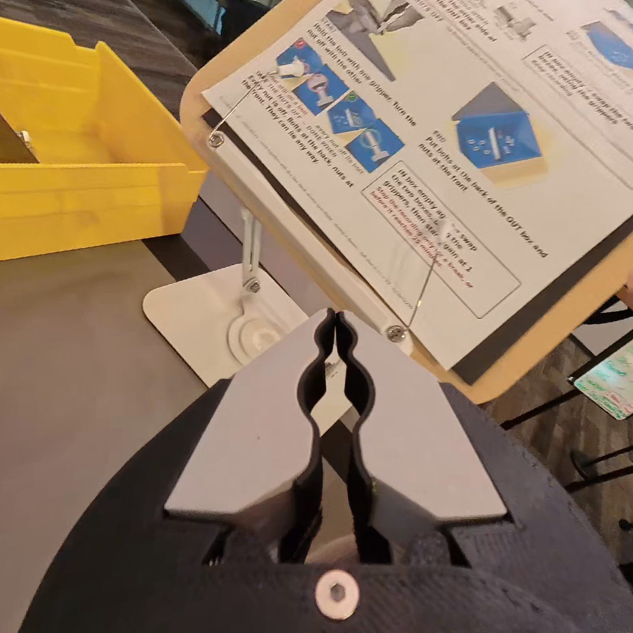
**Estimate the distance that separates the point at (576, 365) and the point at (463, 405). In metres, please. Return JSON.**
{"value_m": 4.414}

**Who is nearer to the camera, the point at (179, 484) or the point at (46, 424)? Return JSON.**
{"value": "point at (179, 484)"}

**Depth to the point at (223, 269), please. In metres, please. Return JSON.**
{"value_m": 0.450}

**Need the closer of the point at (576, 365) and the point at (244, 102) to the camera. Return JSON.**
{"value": "point at (244, 102)"}

